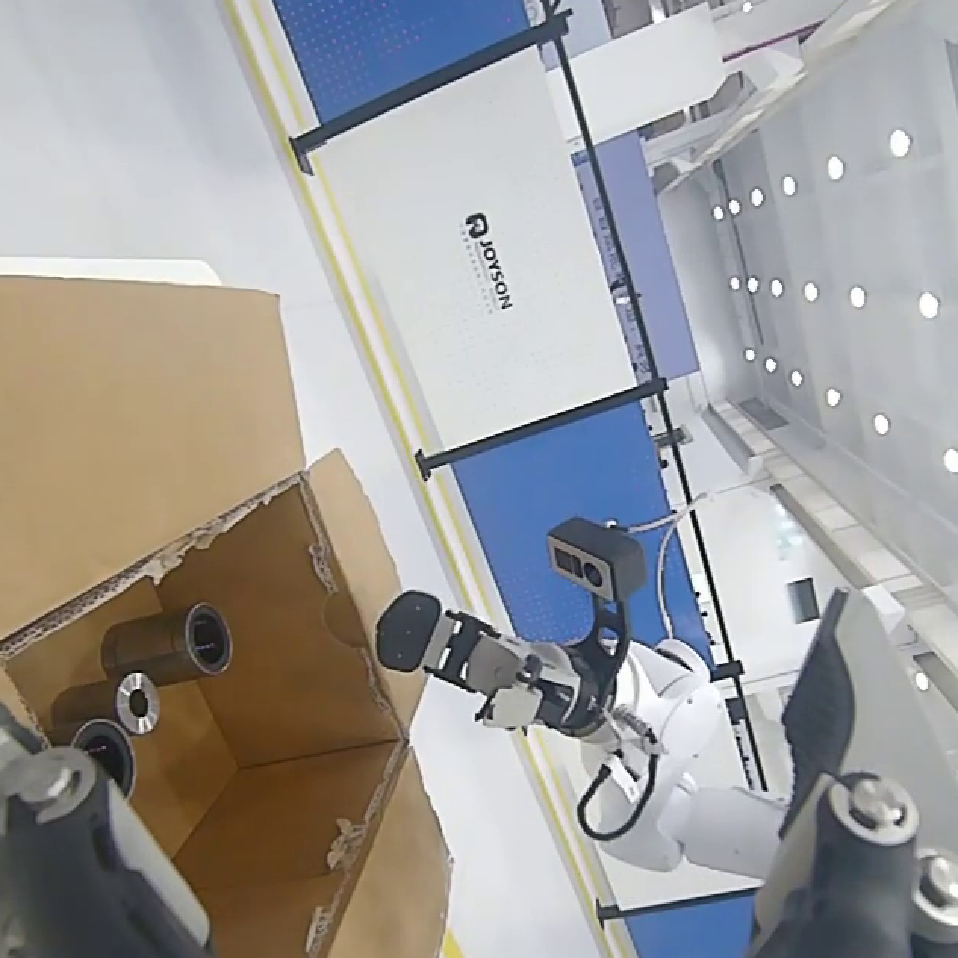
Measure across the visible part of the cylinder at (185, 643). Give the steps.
Actual span ≈ 8.5 cm
Edges: (104, 660), (231, 634)
Apparent span = √((231 - 104)² + (660 - 634)²) = 130 px
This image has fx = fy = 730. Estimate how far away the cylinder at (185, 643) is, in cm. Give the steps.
Distance from the camera = focal length × actual span / apparent span = 730 × 8.5 / 130 = 47.7 cm
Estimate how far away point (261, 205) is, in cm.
248.8
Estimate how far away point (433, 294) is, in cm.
299.4
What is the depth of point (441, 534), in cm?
340.6
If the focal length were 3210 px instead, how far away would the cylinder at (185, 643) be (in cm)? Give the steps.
Distance from the camera = focal length × actual span / apparent span = 3210 × 8.5 / 130 = 209.9 cm
